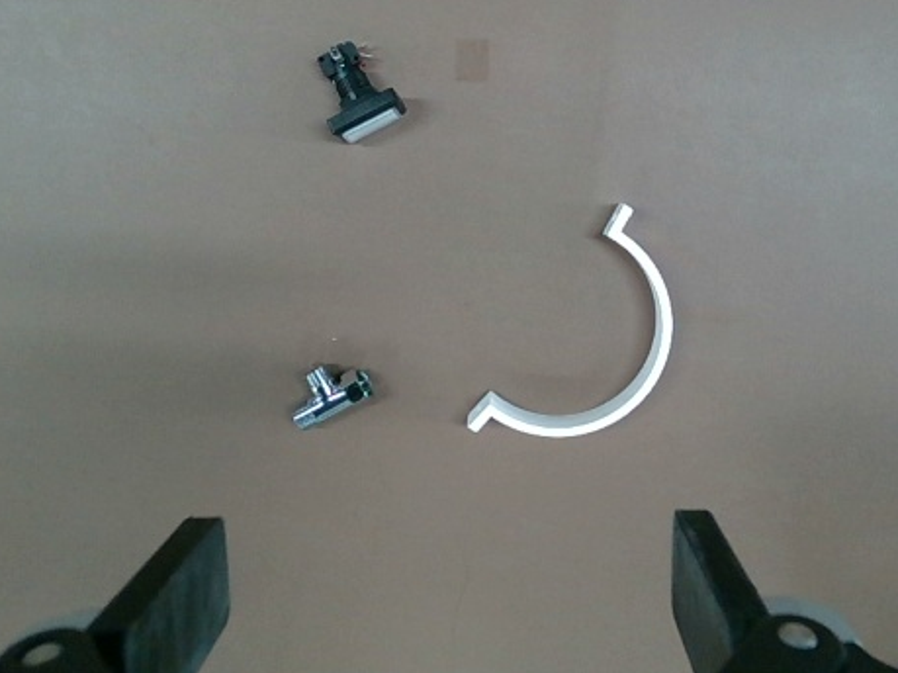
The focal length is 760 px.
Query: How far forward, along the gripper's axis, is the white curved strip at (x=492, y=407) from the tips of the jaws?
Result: 15 inches
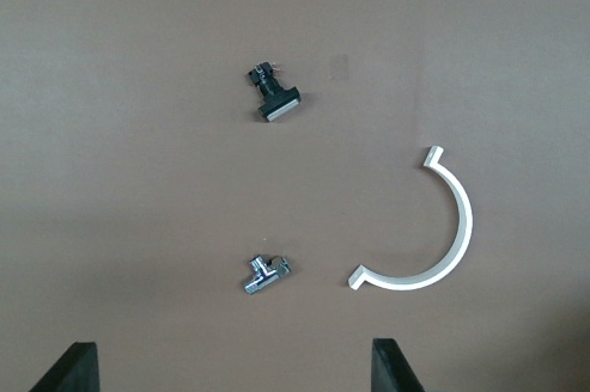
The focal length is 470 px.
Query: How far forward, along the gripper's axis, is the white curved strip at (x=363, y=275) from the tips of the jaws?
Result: 15 inches
